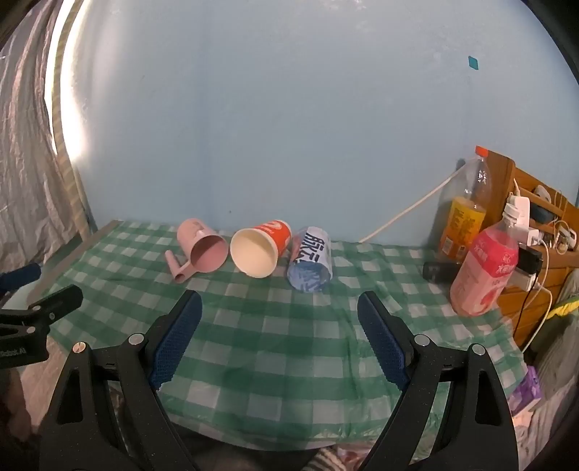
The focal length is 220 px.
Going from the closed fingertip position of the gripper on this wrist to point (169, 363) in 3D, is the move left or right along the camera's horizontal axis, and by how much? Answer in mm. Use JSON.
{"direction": "left", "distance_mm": 44}

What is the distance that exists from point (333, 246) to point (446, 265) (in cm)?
25.0

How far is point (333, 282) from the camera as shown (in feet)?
1.224

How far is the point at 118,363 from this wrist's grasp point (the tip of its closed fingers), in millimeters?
97

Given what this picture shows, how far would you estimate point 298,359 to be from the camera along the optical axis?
245 mm

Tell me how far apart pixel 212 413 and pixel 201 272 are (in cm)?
24.9

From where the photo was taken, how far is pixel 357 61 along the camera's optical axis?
30.6 centimetres

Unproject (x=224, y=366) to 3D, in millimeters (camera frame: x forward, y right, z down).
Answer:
(231, -70, 159)

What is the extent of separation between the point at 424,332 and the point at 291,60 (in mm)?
512

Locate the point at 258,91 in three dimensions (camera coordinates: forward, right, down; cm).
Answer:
(36.2, -4.4, -27.3)

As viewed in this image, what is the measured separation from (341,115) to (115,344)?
1.757ft

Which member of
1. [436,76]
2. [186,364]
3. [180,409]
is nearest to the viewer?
[180,409]

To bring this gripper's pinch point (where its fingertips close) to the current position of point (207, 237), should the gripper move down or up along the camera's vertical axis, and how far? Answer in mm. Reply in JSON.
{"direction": "up", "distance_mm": 31}

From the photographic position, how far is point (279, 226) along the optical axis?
411mm

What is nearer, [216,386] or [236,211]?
[216,386]

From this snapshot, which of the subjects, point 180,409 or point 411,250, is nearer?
point 180,409

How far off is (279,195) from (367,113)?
24.8 cm

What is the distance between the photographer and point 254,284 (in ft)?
1.202

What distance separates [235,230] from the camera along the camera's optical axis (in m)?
0.520

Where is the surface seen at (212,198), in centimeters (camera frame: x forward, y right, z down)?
(48.8, -15.8, -8.3)

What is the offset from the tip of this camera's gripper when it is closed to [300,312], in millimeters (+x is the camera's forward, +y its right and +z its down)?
(185, 26, 77)

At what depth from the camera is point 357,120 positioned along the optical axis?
366mm

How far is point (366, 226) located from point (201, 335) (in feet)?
1.282

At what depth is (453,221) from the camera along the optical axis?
0.361 m

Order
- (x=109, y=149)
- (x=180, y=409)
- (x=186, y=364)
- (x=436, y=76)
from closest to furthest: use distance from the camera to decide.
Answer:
(x=180, y=409) < (x=186, y=364) < (x=436, y=76) < (x=109, y=149)

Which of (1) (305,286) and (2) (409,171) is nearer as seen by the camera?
(1) (305,286)

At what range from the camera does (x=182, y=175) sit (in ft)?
1.535
